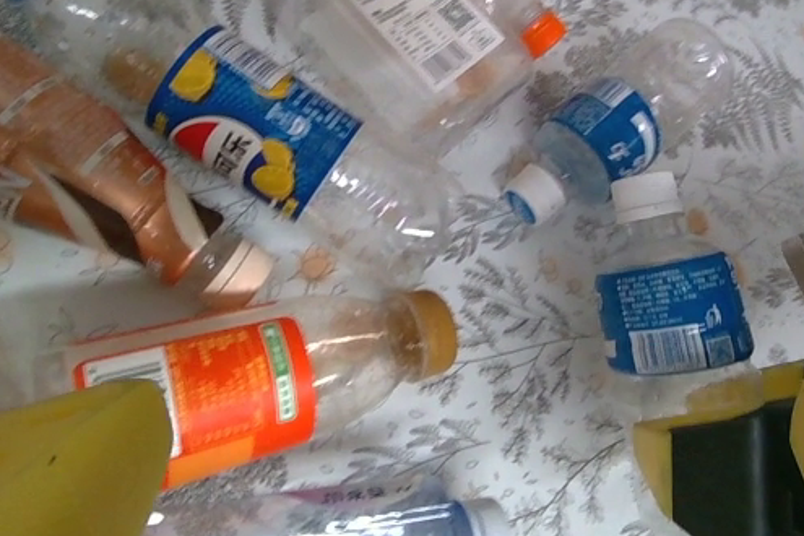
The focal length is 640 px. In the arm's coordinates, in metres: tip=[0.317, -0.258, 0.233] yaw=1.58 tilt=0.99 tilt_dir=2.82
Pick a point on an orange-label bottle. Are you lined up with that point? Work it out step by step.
Orange-label bottle: pixel (239, 392)
Going straight down, the gripper lands at: (275, 457)
Error right in the image ≈ -0.018 m
Error up in the image ≈ 0.020 m
Image right, in the arm's axes = (cos(yaw), sin(yaw)) = (cos(1.58), sin(1.58)) = (-0.009, 1.000)
Image up, in the arm's axes = (-sin(yaw), cos(yaw)) = (-1.000, -0.009)
Move = error right × image right + error up × image up = -0.018 × (-0.009, 1.000) + 0.020 × (-1.000, -0.009) = (-0.020, -0.018) m
New position = tip + move = (0.317, -0.258) + (-0.020, -0.018) = (0.297, -0.276) m
Distance to move = √((-0.020)² + (-0.018)²) = 0.027 m
Lined up (within 0.02 m)? 0.027 ≥ 0.02, so no
